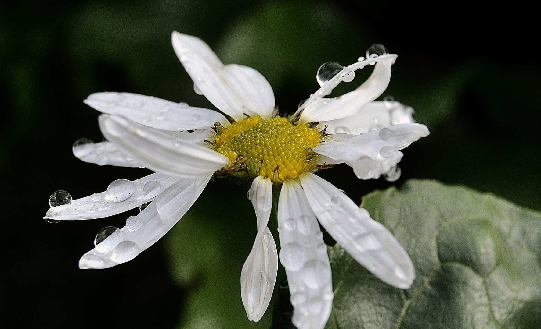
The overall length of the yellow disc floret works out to 0.5 inches.
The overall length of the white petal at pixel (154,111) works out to 0.9 inches.
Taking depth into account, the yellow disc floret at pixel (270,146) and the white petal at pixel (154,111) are 0.7 inches apart.
